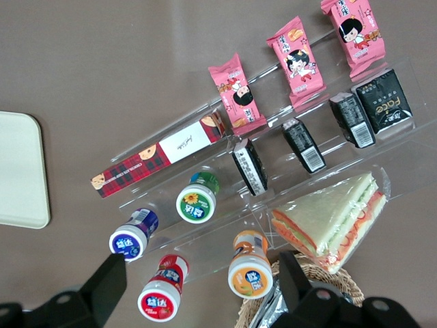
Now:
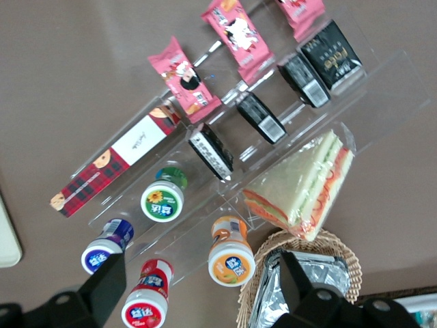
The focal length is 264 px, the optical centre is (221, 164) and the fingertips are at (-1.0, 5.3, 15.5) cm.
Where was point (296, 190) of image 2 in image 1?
[328, 223]
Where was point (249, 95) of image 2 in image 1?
[298, 123]
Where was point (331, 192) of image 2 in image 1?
[360, 231]
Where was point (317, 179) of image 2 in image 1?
[349, 216]
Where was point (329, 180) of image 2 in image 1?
[360, 219]
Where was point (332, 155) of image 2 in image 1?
[367, 196]
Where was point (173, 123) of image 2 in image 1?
[220, 133]
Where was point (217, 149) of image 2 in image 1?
[257, 167]
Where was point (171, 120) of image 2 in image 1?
[219, 130]
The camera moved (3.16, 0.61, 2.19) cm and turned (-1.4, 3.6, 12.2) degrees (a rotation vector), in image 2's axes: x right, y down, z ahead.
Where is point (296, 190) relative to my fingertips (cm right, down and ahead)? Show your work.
In image 1: (328, 223)
Lens distortion: small
Without the rotation = (328, 223) rotated by (1.4, -3.6, -12.2) degrees = (318, 193)
Disparity in x = 318 - 296 = 22 px
Pixels from centre = 318 - 221 = 97 px
Depth = (focal length * move right - pixels from centre * move ahead) / disparity = (264 * 3.16 - 97 * 2.19) / 22 = (834.24 - 212.43) / 22 = 621.81 / 22 = 28.3 cm
Right of the camera = (x - centre x) * depth / focal length = (296 - 221) * 28.3 / 264 = 8.0 cm
Down from the camera = (y - centre y) * depth / focal length = (190 - 164) * 28.3 / 264 = 2.8 cm
From the fingertips = (right, down, depth) - fingertips = (8.0, 2.8, 28.3) - (-1.0, 5.3, 15.5) = (9.0, -2.5, 12.8) cm
If I closed now, would that point be between the fingertips? no
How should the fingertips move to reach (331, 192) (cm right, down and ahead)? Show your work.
In image 1: (360, 231)
Lens distortion: small, but there's too little parallax to triangulate reliably
Depth ≈ 30.2 cm
Right of the camera = (x - centre x) * depth / focal length = (331 - 221) * 30.2 / 264 = 12.6 cm
Down from the camera = (y - centre y) * depth / focal length = (192 - 164) * 30.2 / 264 = 3.2 cm
From the fingertips = (right, down, depth) - fingertips = (12.6, 3.2, 30.2) - (-1.0, 5.3, 15.5) = (13.6, -2.1, 14.7) cm
If I closed now, would that point be between the fingertips? no
